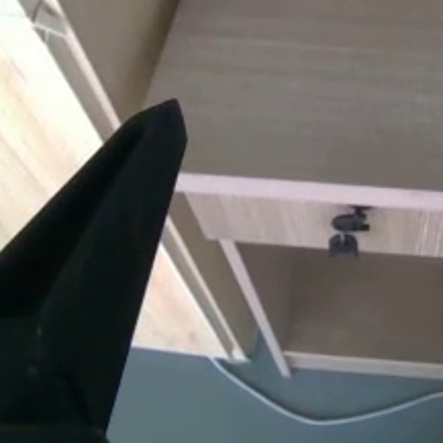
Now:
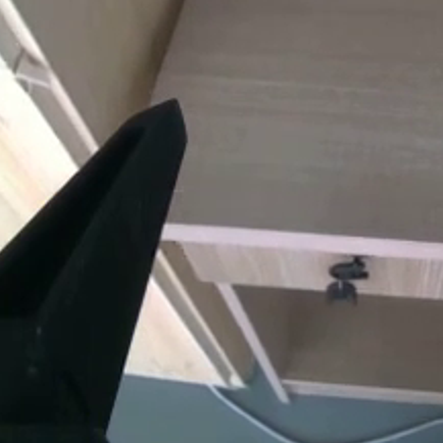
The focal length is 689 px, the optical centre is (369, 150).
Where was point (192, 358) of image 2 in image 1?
[196, 328]
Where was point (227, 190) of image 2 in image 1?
[234, 143]
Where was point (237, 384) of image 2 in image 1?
[240, 358]
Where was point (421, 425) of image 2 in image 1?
[421, 398]
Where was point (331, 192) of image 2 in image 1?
[334, 145]
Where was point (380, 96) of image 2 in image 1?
[381, 57]
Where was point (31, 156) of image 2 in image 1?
[47, 111]
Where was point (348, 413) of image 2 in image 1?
[348, 386]
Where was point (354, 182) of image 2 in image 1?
[356, 135]
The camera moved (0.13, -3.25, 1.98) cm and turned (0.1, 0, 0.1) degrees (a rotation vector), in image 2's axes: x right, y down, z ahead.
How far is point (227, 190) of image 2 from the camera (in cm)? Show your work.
Same point in image 1: (234, 143)
Lens distortion: small
Corrected for the turn = (234, 143) rotated by (-0.1, 0, -0.1) degrees = (234, 144)
Disparity in y = 144 − 190 = -46 px
Pixels from centre = 144 − 150 = -6 px
Depth = (focal length × move down − pixels from centre × move ahead) / disparity = (689 × (-3.25) − (-6) × 1.98) / (-46) = (-2239.25 − (-11.88)) / (-46) = -2227.37 / (-46) = 48.4 cm
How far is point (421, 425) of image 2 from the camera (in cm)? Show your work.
Same point in image 1: (421, 398)
Lens distortion: small
Corrected for the turn = (421, 398) rotated by (-0.1, 0, -0.1) degrees = (421, 399)
Disparity in y = 399 − 425 = -26 px
Pixels from centre = 399 − 150 = 249 px
Depth = (focal length × move down − pixels from centre × move ahead) / disparity = (689 × (-3.25) − 249 × 1.98) / (-26) = (-2239.25 − 493.02) / (-26) = -2732.27 / (-26) = 105.1 cm
